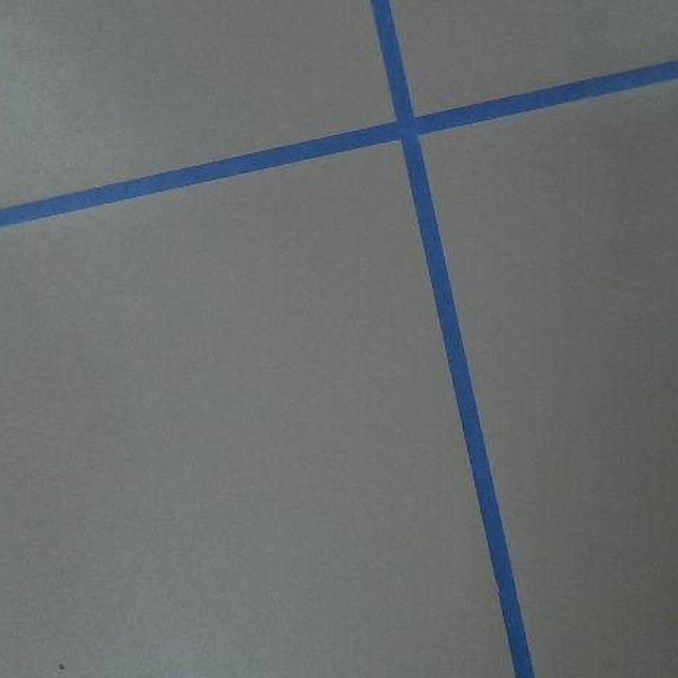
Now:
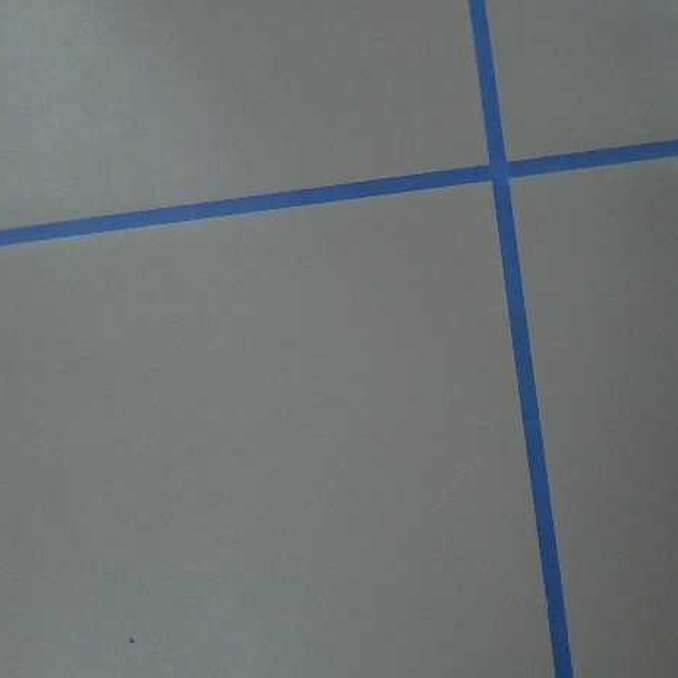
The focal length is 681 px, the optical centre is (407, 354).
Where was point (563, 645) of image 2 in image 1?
[516, 630]
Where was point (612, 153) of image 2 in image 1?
[529, 97]
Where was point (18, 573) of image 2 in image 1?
out of view
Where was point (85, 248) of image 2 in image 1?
out of view
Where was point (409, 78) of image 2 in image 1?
[300, 33]
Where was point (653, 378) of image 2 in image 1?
[591, 340]
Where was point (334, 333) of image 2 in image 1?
[244, 321]
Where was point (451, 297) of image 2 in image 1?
[368, 272]
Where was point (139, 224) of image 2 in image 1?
[20, 221]
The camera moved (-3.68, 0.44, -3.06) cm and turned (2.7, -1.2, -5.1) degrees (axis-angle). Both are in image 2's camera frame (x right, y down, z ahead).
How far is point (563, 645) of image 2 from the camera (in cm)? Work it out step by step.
In image 1: (516, 630)
Lens distortion: small
Without the rotation = (516, 630) rotated by (-2.7, 1.2, 5.1) degrees = (506, 679)
Disparity in x = 506 - 563 = -57 px
Pixels from centre = 506 - 407 = 99 px
Depth = (focal length · move right - pixels from centre · move ahead) / disparity = (681 · (-3.68) - 99 · (-3.06)) / (-57) = (-2506.08 - (-302.94)) / (-57) = -2203.14 / (-57) = 38.7 cm
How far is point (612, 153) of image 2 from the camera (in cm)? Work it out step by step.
In image 1: (529, 97)
Lens distortion: small
Without the rotation = (529, 97) rotated by (-2.7, 1.2, 5.1) degrees = (562, 144)
Disparity in x = 562 - 612 = -50 px
Pixels from centre = 562 - 407 = 155 px
Depth = (focal length · move right - pixels from centre · move ahead) / disparity = (681 · (-3.68) - 155 · (-3.06)) / (-50) = (-2506.08 - (-474.3)) / (-50) = -2031.78 / (-50) = 40.6 cm
